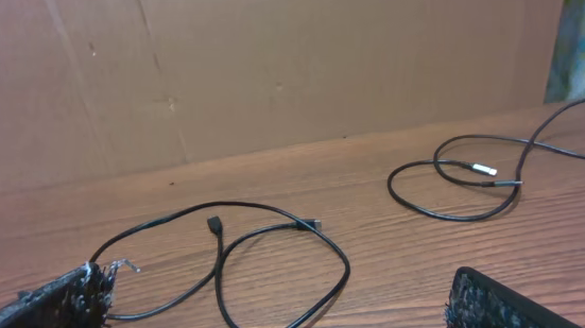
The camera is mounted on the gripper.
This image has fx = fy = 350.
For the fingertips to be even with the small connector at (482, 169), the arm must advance 33.5 centimeters.
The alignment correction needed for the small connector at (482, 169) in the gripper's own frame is 25.9 centimeters right and 13.2 centimeters down.
